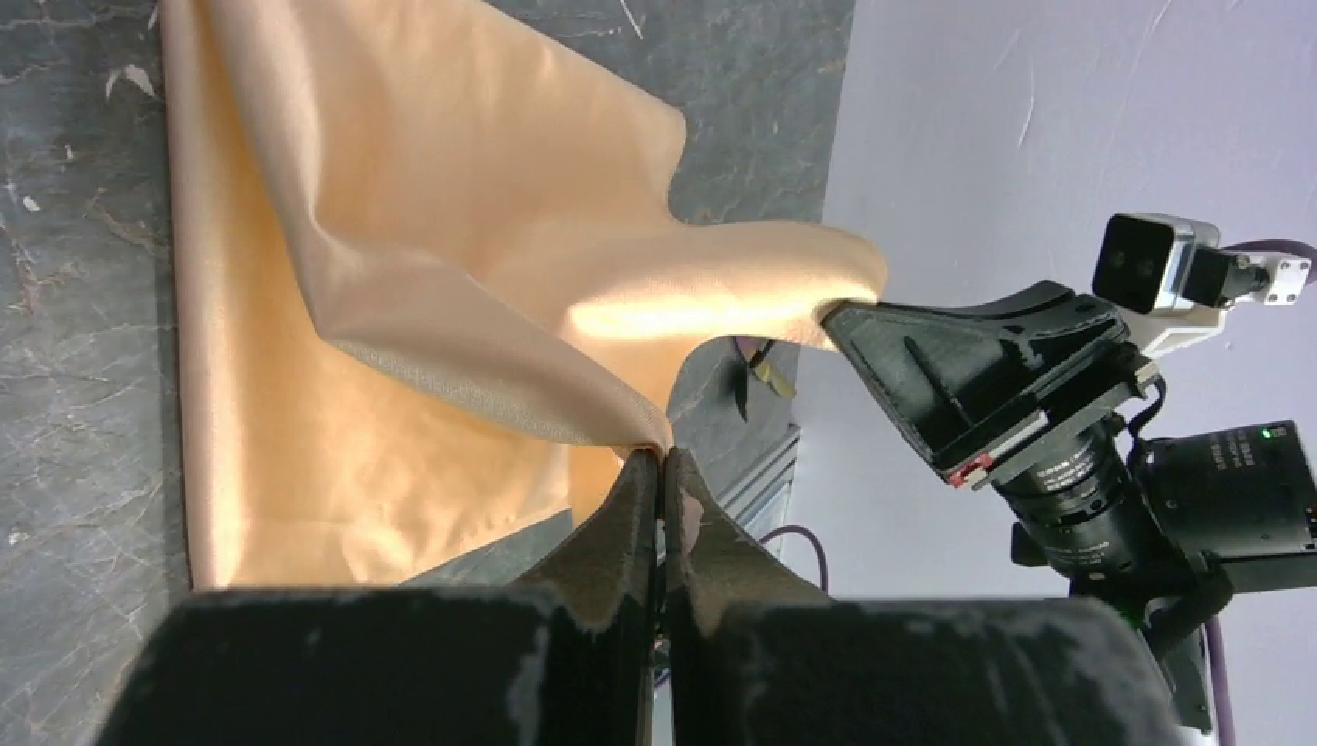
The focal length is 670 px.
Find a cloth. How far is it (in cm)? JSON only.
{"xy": [454, 296], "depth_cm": 19.5}
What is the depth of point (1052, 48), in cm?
56.3
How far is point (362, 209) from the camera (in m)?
0.228
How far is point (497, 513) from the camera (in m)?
0.339
